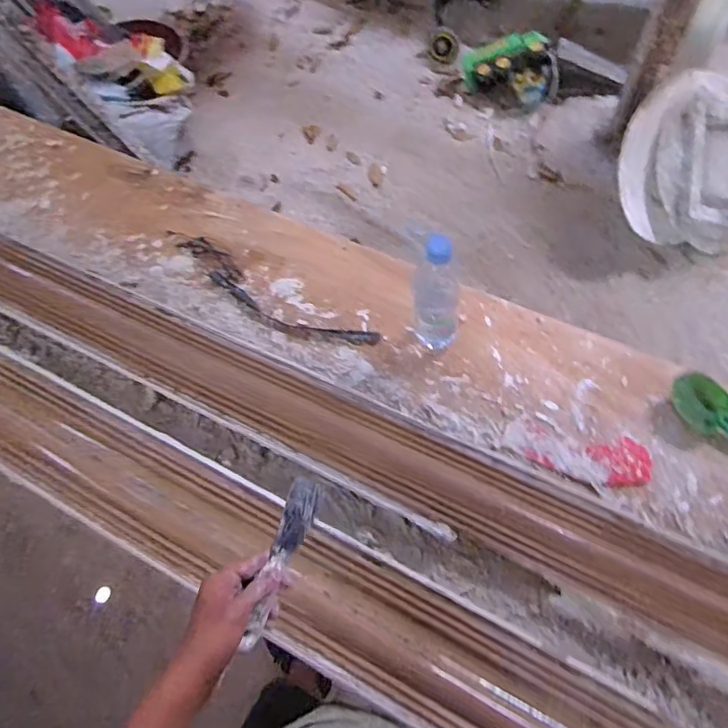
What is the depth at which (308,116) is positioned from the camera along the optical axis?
7.993ft

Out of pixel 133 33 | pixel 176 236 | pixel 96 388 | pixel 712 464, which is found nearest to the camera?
pixel 712 464

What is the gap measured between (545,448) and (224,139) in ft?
6.72

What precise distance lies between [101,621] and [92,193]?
1.17 m

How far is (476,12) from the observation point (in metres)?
2.48

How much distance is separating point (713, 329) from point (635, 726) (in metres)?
1.55

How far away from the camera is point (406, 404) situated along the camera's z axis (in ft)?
2.86

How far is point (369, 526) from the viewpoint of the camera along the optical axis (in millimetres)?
785

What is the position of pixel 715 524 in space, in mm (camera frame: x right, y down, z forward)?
(470, 215, 748)

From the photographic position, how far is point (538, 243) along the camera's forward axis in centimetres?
195.6

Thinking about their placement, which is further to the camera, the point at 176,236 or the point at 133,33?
the point at 133,33

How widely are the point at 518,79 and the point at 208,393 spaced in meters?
1.97

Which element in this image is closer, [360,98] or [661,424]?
[661,424]

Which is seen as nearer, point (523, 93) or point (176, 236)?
point (176, 236)

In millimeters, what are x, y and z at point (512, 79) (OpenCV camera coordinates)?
(590, -1130, 2236)

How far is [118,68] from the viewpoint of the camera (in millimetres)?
2260

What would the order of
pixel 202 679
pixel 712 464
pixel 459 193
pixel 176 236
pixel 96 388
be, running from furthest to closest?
pixel 459 193, pixel 176 236, pixel 96 388, pixel 712 464, pixel 202 679

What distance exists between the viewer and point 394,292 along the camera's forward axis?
96.4 cm

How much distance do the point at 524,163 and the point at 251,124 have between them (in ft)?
3.75

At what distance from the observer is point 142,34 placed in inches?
93.20

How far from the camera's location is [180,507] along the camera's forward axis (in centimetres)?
79.8

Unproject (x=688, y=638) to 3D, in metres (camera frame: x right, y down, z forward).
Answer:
(0.391, 0.332, 0.673)

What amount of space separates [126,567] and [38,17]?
218.7 centimetres
